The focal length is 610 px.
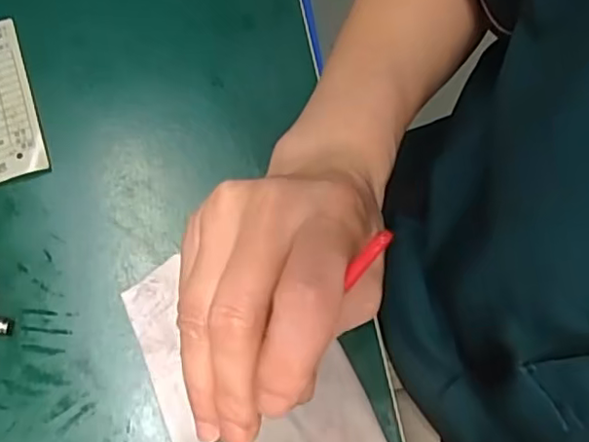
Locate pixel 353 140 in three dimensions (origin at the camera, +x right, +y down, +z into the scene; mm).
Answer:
(24, -34, 258)

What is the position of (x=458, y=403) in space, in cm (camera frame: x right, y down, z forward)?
(9.6, 10.9, 38.0)

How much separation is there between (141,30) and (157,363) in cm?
17.0

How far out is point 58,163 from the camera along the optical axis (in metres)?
0.289

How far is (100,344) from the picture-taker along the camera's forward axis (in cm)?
27.1

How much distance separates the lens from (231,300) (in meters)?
0.173

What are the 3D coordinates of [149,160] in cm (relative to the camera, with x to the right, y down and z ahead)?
(-7.3, -3.0, 29.5)

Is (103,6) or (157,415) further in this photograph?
(103,6)

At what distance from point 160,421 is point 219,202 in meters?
0.120

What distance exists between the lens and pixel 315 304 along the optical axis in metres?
0.161

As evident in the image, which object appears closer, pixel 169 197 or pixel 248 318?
pixel 248 318

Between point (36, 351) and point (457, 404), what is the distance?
0.247 metres

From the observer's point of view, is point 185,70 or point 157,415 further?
point 185,70

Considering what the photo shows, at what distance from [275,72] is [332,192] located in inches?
5.79

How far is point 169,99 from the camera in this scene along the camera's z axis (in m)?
0.302

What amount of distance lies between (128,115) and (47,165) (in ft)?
0.155

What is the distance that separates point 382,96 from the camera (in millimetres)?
270

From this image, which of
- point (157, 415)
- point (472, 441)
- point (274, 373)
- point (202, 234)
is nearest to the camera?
point (274, 373)

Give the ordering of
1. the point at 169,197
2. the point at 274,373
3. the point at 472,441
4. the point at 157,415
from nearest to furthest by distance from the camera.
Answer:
1. the point at 274,373
2. the point at 157,415
3. the point at 169,197
4. the point at 472,441

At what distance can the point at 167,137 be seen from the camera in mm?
299

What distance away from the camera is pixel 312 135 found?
25.9 centimetres

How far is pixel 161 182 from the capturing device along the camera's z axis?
0.294 meters

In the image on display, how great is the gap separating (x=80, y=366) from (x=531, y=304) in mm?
188
